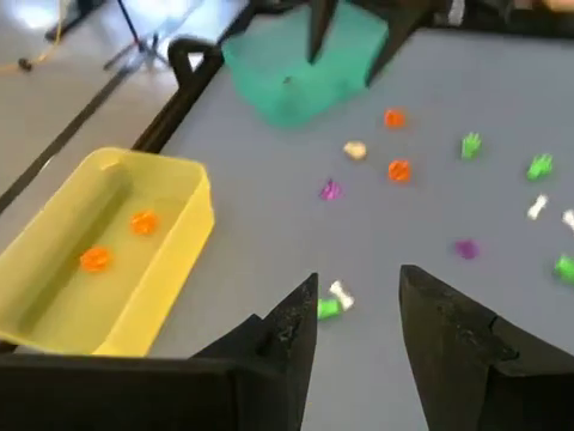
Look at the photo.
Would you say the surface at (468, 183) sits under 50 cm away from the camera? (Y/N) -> Y
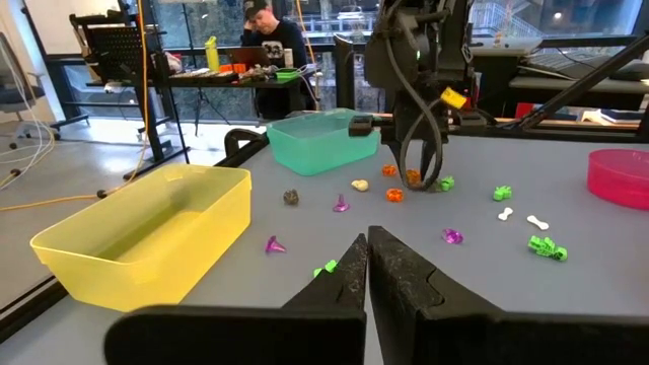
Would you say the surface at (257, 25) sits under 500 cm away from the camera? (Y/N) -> Y
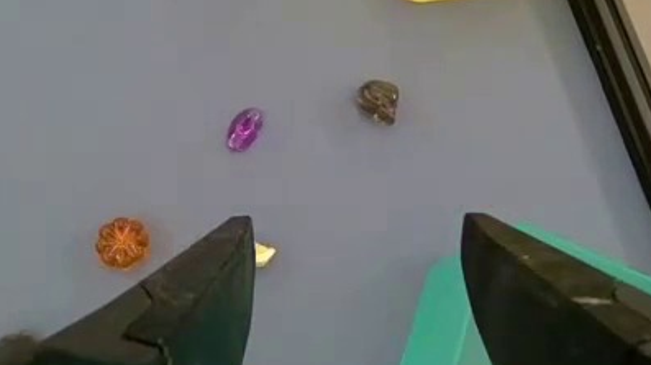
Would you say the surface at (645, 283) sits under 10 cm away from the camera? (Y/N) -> N
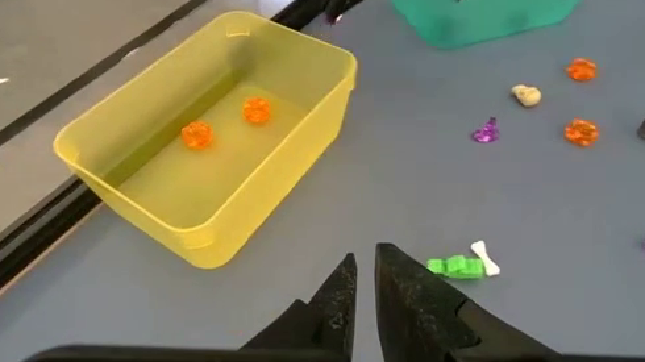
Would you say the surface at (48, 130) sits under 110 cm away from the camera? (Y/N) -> N
